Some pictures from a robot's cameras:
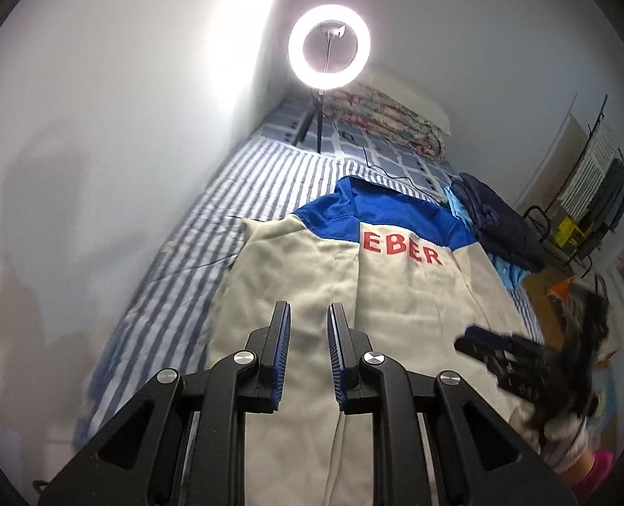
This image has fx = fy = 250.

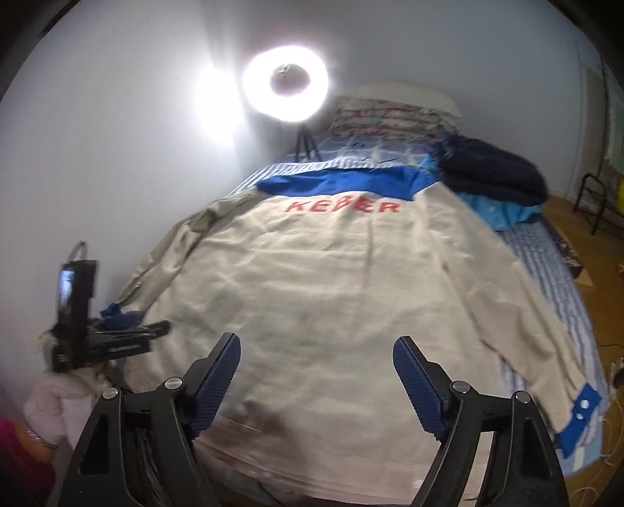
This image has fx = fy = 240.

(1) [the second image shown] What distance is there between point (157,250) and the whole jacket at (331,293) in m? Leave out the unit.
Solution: 0.45
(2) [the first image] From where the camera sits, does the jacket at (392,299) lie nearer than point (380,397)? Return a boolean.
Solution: false
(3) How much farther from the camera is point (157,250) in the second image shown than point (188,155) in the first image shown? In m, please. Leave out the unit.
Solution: 0.12
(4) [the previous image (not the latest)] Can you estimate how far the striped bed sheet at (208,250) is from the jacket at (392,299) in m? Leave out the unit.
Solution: 0.32
